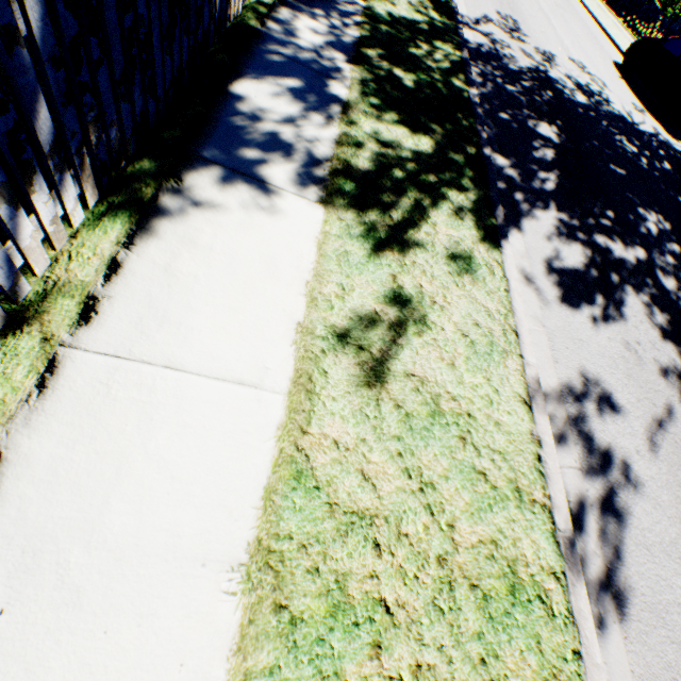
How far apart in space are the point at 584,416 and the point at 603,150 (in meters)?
6.82

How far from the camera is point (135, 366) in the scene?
1818 mm

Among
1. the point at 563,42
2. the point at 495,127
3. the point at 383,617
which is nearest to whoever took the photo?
the point at 383,617

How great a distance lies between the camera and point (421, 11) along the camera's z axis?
6.64 metres

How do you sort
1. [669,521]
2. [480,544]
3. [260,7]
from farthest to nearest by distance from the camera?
[260,7] → [669,521] → [480,544]

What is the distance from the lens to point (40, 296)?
184 cm

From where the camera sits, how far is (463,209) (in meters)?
3.75

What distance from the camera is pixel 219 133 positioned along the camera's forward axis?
2.92m

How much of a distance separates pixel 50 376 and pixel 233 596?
1355 millimetres

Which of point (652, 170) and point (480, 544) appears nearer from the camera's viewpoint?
point (480, 544)

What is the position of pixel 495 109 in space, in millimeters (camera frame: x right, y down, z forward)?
(2684, -4012, 5902)

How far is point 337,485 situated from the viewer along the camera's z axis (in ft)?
6.23

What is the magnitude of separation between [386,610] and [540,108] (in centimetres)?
872

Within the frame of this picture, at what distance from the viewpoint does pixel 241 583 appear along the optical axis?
1.55 meters

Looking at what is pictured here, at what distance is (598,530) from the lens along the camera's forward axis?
2.53 m

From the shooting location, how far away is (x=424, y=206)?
349 cm

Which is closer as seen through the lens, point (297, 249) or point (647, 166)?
point (297, 249)

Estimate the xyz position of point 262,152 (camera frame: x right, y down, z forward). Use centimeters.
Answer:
(-69, -165, 300)

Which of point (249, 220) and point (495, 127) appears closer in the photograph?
point (249, 220)

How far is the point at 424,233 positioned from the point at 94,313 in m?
2.72

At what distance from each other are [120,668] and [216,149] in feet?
10.5

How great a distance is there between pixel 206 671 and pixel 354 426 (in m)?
1.26

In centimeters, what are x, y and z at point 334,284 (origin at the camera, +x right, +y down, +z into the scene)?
(-4, -42, 257)
